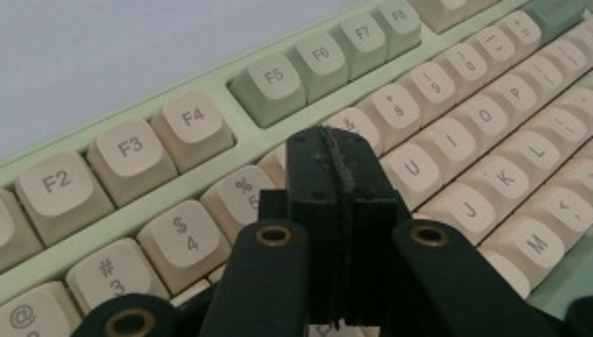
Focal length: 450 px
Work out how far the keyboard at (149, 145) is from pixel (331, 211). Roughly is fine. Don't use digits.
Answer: two inches
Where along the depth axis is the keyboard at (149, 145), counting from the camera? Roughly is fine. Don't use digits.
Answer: four inches
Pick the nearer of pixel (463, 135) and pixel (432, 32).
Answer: pixel (463, 135)
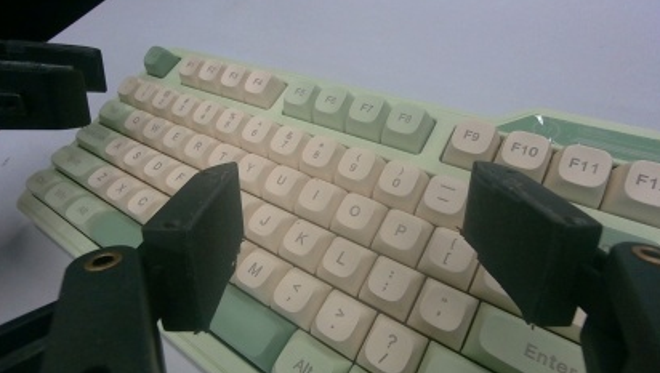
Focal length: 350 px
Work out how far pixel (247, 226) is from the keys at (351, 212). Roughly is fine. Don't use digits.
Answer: two inches
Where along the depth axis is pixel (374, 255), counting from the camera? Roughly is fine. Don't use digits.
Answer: five inches
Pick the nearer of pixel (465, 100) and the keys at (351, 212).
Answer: the keys at (351, 212)
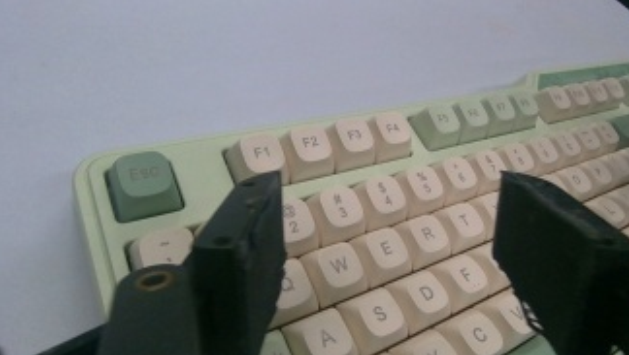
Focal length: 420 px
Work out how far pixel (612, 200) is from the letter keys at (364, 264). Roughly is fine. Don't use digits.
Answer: five inches
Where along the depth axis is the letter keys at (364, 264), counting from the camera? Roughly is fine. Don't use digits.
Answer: five inches
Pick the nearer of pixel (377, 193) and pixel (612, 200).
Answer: pixel (377, 193)
